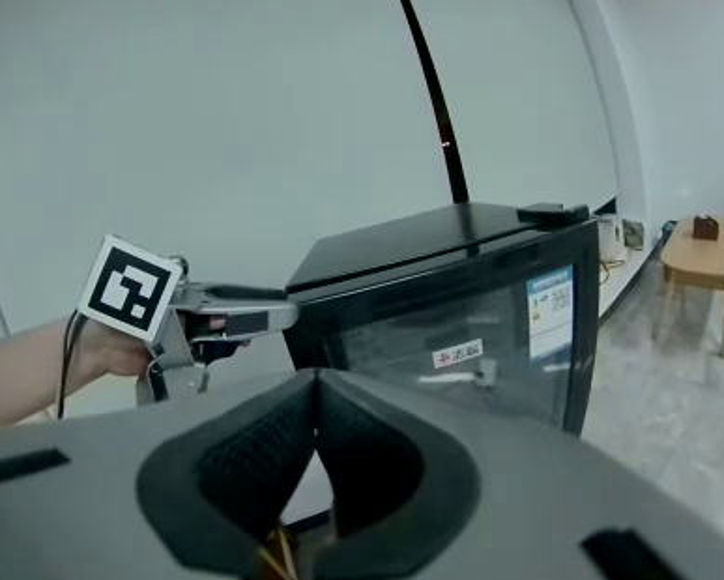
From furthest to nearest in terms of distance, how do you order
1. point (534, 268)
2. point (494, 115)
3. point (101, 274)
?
point (494, 115), point (534, 268), point (101, 274)

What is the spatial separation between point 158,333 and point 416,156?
105.4 cm

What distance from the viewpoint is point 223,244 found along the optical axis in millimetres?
798

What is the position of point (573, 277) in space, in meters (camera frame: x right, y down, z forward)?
(0.270, -0.006, 0.328)

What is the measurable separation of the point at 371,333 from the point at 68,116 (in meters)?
1.065

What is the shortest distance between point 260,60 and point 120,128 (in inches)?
19.89

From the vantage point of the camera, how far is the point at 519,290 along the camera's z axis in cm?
33.3

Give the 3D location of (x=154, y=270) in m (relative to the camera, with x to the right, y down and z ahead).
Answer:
(-0.158, -0.010, 0.182)

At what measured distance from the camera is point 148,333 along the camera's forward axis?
18.4cm

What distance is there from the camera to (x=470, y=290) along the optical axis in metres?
0.327

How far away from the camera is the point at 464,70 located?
98.2cm

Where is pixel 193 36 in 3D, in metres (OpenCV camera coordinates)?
(-0.520, -0.794, 0.569)

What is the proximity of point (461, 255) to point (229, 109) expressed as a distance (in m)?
0.819

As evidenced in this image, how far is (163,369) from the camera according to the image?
0.205m

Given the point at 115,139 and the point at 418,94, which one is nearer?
the point at 115,139

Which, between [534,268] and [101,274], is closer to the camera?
[101,274]

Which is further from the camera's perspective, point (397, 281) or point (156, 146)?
point (156, 146)

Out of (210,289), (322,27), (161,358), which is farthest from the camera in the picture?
(322,27)

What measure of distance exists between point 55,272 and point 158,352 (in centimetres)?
87.9

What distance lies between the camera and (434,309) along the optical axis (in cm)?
33.2

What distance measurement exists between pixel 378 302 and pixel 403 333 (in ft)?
0.175

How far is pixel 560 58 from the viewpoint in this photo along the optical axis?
1.244 m

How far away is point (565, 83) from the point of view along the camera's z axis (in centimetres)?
129.7
